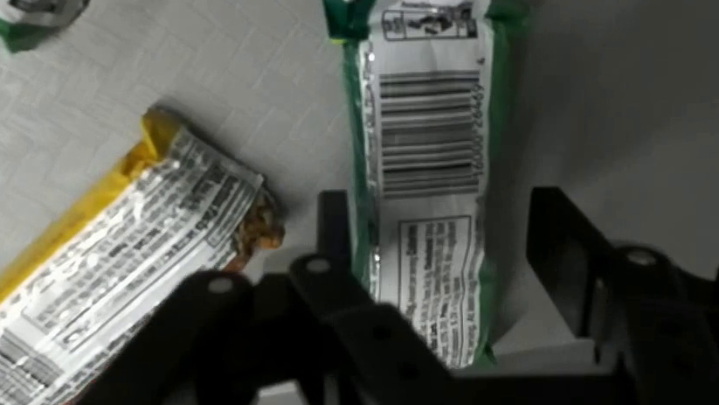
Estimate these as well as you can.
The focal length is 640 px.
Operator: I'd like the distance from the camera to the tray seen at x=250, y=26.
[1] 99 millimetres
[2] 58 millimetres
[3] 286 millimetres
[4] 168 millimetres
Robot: [4] 168 millimetres
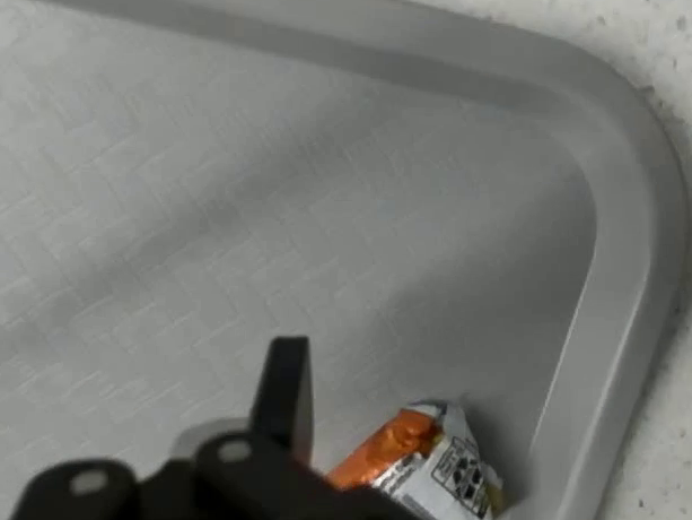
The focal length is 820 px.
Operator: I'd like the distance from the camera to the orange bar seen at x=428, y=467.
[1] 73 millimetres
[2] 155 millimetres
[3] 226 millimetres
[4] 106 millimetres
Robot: [3] 226 millimetres
